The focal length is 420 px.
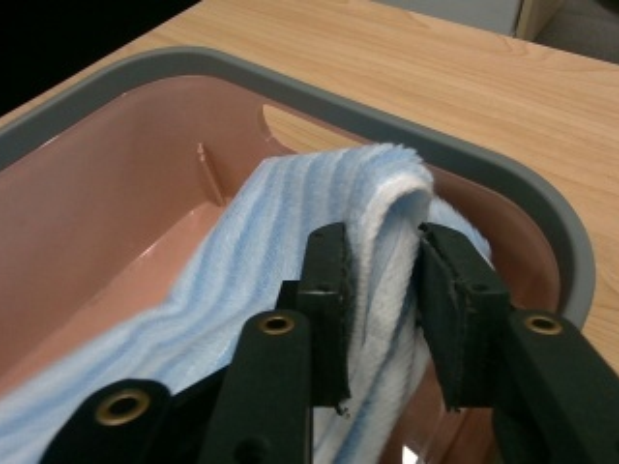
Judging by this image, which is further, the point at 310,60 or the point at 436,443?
the point at 310,60

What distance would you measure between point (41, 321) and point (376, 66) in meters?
0.261

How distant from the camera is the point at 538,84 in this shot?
0.272 m

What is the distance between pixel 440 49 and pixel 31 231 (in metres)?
0.286

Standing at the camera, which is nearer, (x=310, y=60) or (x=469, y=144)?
(x=469, y=144)

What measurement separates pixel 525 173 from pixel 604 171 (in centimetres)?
15.1

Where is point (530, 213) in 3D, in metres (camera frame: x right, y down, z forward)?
(0.062, -0.005, 0.112)

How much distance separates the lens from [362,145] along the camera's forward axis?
146 millimetres

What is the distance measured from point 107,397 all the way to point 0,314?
159 mm

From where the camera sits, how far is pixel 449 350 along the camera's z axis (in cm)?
7.8

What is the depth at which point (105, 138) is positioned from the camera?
186 mm

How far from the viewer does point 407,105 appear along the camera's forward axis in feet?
0.910

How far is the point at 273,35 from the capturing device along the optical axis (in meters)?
0.356

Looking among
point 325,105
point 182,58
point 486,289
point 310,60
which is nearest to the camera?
point 486,289

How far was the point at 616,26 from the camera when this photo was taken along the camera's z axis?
49.84 inches

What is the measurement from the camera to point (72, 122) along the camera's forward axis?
0.570 feet

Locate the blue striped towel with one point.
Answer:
(258, 261)

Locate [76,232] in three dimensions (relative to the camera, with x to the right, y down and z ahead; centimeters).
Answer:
(-10.2, 0.0, 19.5)
